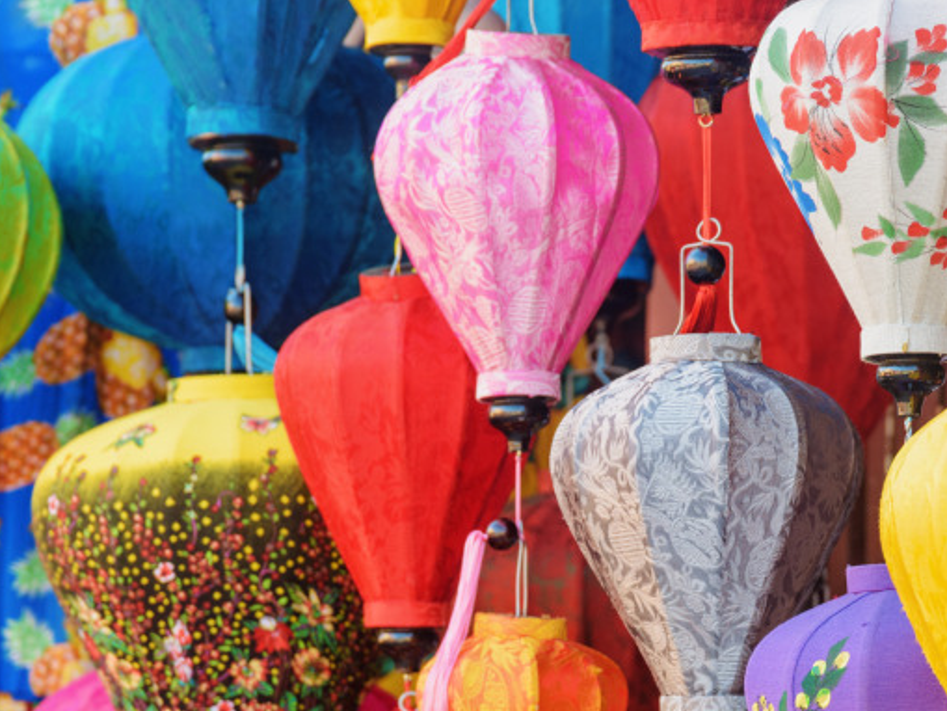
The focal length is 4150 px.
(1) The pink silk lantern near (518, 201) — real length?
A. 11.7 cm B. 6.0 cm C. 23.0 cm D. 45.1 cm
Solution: C
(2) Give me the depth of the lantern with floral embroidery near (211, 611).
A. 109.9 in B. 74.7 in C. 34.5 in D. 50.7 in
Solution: A
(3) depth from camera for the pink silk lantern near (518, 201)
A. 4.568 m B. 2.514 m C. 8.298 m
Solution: B
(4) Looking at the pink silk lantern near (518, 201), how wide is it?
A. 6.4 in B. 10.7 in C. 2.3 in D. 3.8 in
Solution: A
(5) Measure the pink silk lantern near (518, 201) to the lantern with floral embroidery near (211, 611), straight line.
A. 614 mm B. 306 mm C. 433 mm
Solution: C
